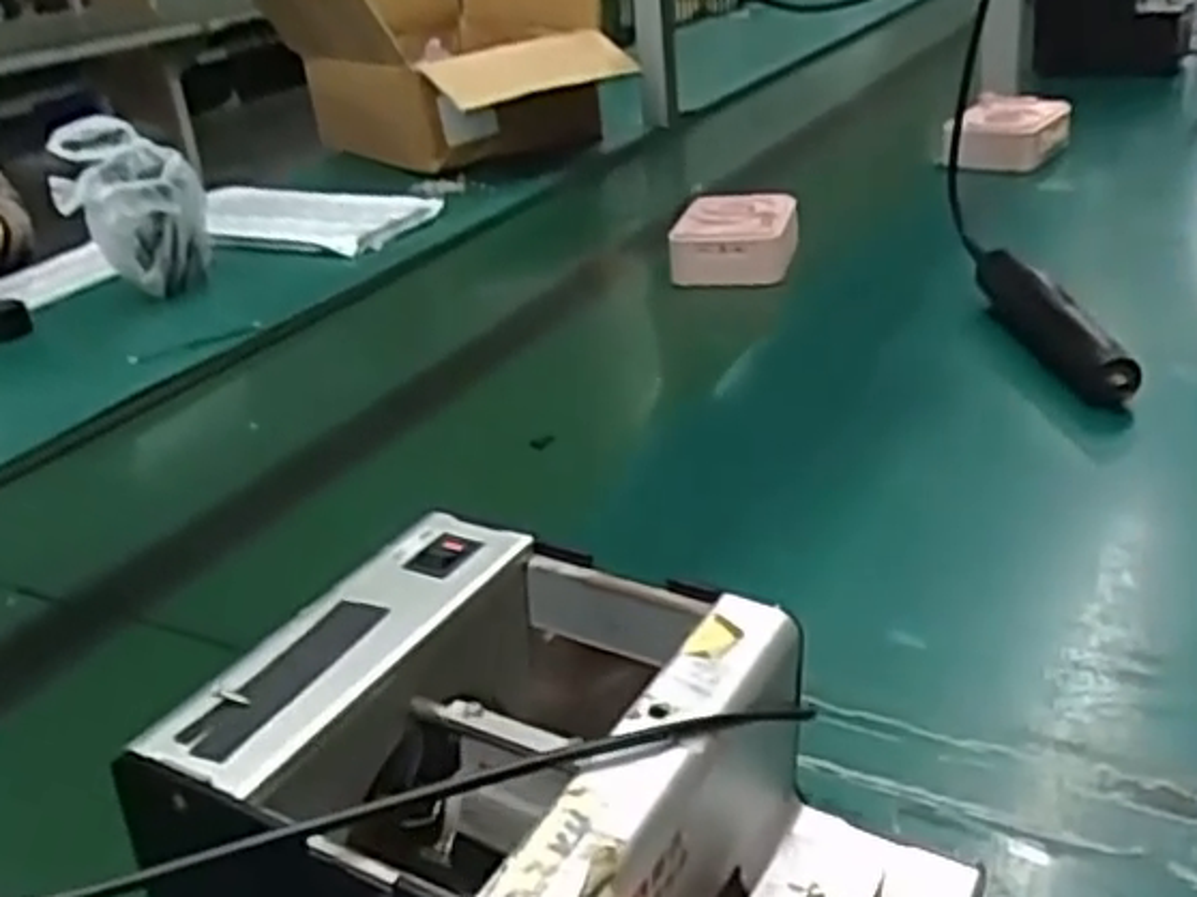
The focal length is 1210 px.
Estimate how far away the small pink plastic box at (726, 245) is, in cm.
106.0
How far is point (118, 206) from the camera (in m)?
1.069
